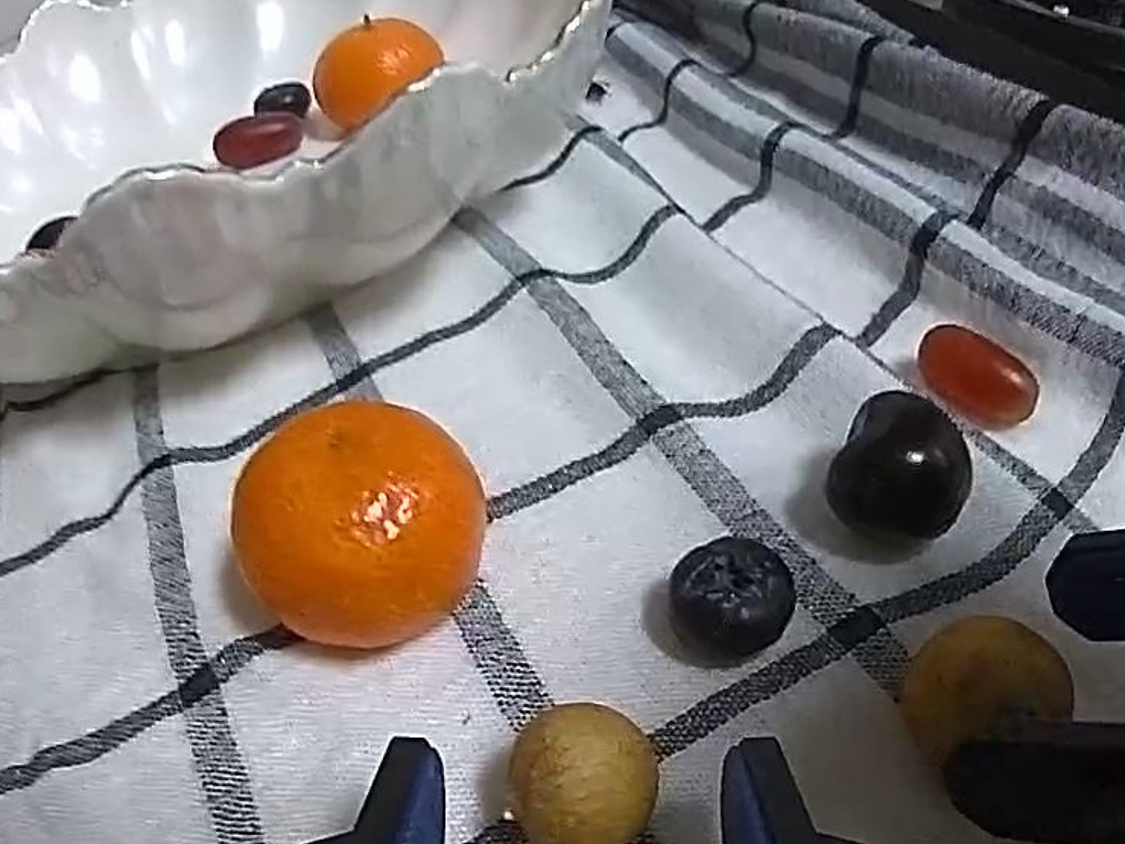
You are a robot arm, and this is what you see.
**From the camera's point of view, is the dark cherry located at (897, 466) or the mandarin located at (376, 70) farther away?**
mandarin

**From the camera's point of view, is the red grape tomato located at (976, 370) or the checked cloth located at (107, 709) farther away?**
red grape tomato

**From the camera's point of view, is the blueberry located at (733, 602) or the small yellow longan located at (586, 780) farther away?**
blueberry

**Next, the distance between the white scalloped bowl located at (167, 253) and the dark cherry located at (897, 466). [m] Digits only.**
0.15

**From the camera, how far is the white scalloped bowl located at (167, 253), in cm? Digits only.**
17

